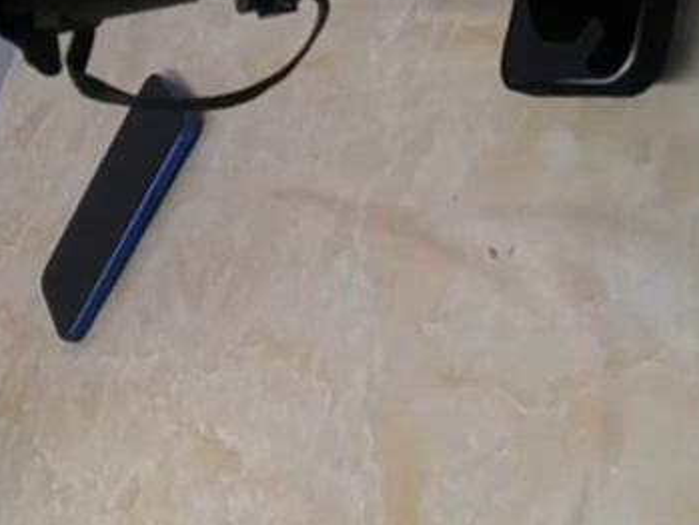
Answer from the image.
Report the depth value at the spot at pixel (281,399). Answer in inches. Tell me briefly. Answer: In this image, the depth of the spot at pixel (281,399) is roughly 16.0 in.
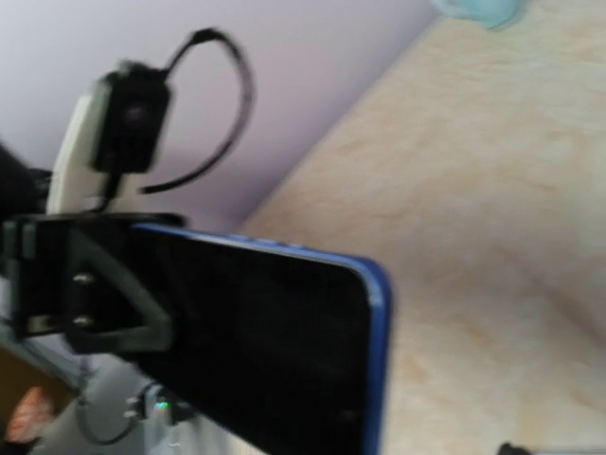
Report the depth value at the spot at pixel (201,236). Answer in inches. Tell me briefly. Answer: In this image, the depth of the spot at pixel (201,236) is roughly 6.8 in.
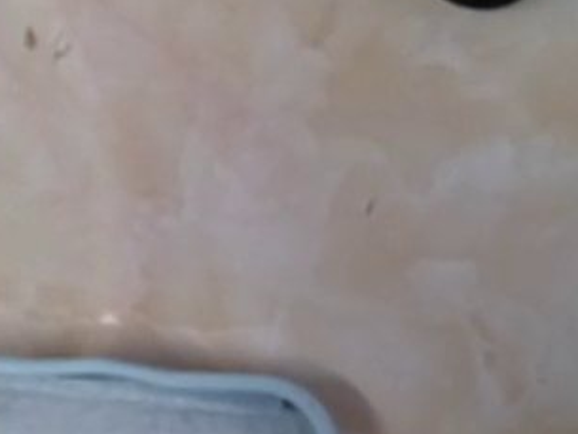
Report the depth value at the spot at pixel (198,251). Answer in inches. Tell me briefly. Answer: In this image, the depth of the spot at pixel (198,251) is roughly 7.5 in.
